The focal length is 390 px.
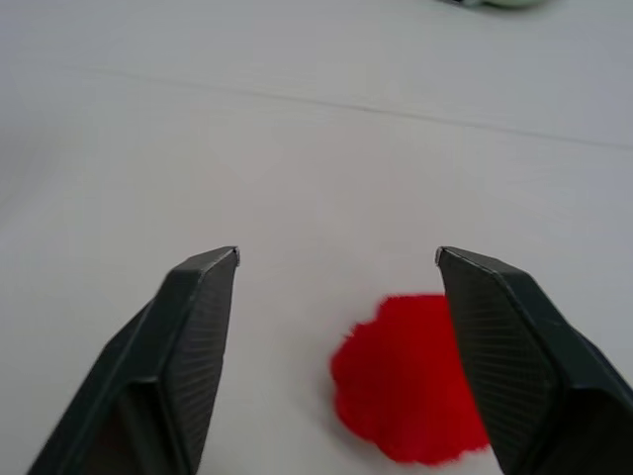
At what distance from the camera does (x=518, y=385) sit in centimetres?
6.4

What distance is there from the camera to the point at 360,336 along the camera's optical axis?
0.143 m

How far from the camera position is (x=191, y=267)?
77 mm

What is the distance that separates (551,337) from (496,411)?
20mm

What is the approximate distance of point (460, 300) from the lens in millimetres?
90

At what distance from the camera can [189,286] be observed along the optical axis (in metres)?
0.070

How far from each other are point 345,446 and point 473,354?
7.5cm

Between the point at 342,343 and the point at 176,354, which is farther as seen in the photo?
the point at 342,343

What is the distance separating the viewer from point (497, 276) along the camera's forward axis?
0.238ft

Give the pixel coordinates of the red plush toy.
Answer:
[409,379]

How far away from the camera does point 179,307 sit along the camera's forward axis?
6.5 centimetres

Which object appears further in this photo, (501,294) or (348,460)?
(348,460)

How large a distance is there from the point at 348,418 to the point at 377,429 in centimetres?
1.1

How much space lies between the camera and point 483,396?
3.00 inches

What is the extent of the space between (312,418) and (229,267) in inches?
3.03

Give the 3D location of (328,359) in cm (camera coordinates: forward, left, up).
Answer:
(15.0, -0.7, -4.7)

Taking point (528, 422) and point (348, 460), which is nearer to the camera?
point (528, 422)

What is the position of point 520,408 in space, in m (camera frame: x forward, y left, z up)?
(0.064, -0.034, -0.028)
